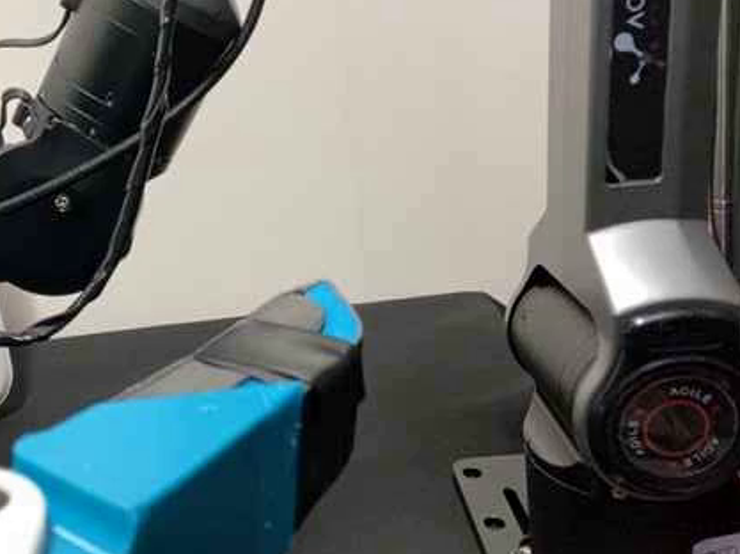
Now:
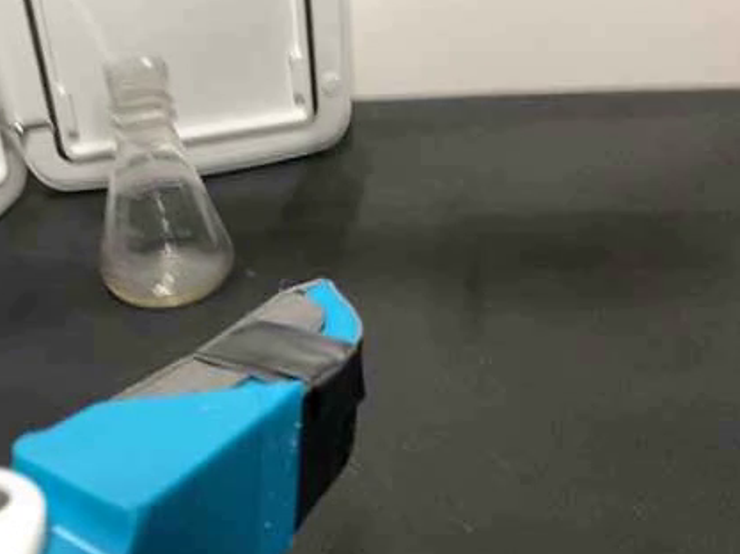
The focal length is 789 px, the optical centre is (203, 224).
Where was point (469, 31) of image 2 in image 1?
[136, 270]
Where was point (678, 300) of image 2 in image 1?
out of view
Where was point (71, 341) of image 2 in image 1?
out of view
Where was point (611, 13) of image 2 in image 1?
[252, 248]
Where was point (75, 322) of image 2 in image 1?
out of view
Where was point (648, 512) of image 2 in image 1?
out of view
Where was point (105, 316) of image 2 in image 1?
out of view
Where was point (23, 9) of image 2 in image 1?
out of view
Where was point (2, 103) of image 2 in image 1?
out of view
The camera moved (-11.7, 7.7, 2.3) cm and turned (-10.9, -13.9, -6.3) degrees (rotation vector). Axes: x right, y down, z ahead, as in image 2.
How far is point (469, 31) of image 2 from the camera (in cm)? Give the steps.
In image 1: (136, 270)
Lens distortion: small
With the camera's turn undone = (136, 270) rotated by (10.9, 13.9, 6.3) degrees = (333, 121)
Disparity in x = 333 − 469 = -136 px
Pixels from centre = 333 − 203 = 130 px
Depth = (focal length × move right − pixels from centre × move ahead) ÷ disparity = (789 × (-11.7) − 130 × 2.3) ÷ (-136) = (-9231.3 − 299) ÷ (-136) = -9530.3 ÷ (-136) = 70.1 cm
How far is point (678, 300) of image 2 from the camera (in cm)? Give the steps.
In image 1: out of view, so can't triangulate
Estimated depth ≈ 39.1 cm
